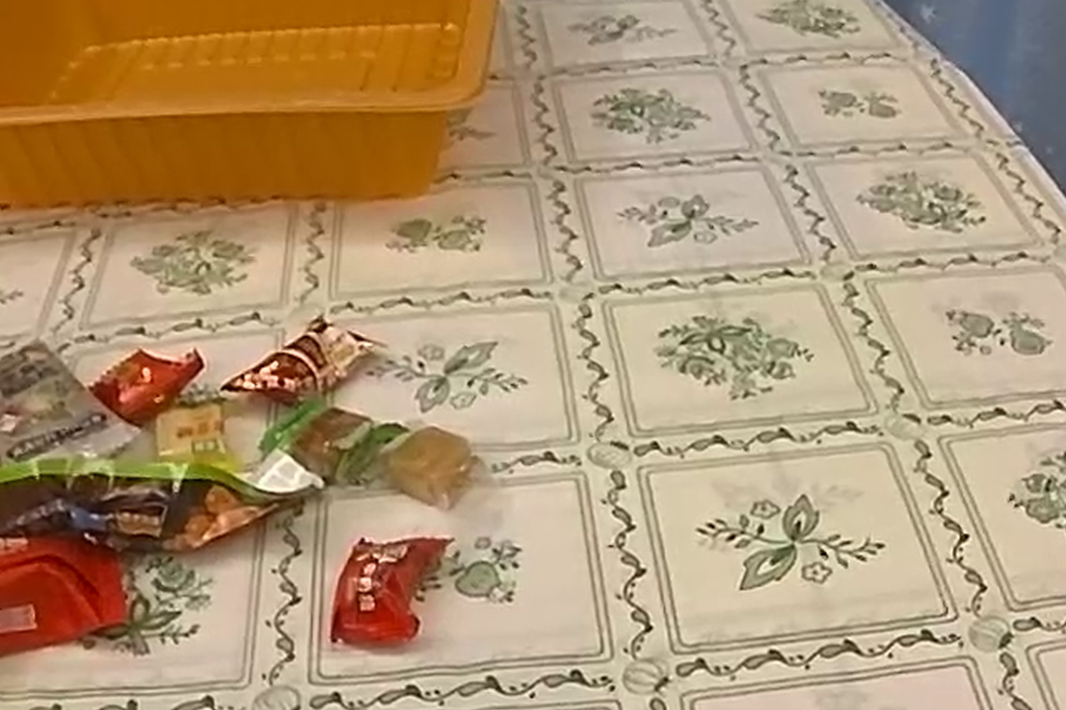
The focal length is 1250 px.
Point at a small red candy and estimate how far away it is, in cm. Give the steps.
Position in the image: (376, 589)
Endpoints: (389, 541), (389, 644)
Size in the image = 644 - 541 = 103 px
Physical size ≈ 2.9 cm
Depth = focal length · physical size / size in the image = 1250 · 2.9 / 103 = 35.2 cm
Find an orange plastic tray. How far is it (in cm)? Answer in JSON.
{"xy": [228, 57], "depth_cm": 62.4}
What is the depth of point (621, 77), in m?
0.575
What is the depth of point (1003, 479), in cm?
36.6
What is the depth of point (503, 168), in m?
0.526
